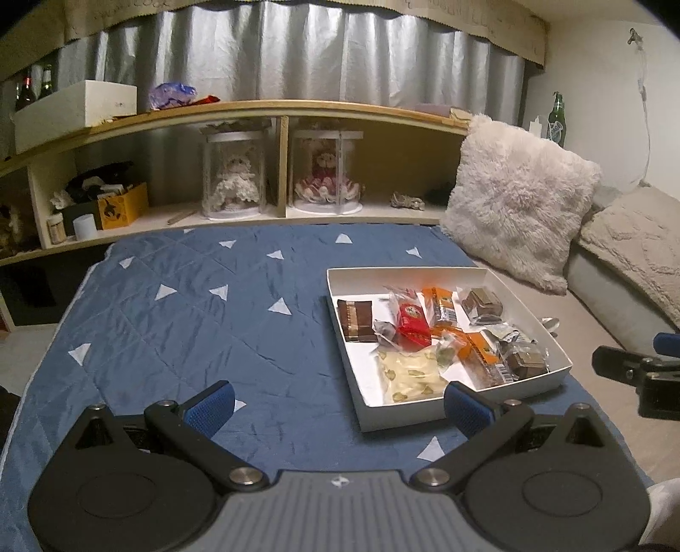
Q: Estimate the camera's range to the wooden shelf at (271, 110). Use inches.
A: 23.0 in
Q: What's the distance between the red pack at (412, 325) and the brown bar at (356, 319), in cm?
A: 8.2 cm
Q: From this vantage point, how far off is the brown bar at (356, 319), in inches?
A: 18.4 in
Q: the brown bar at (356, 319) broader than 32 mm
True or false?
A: True
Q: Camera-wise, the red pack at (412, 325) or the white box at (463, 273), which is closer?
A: The red pack
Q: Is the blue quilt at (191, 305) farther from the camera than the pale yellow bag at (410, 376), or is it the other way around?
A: The blue quilt
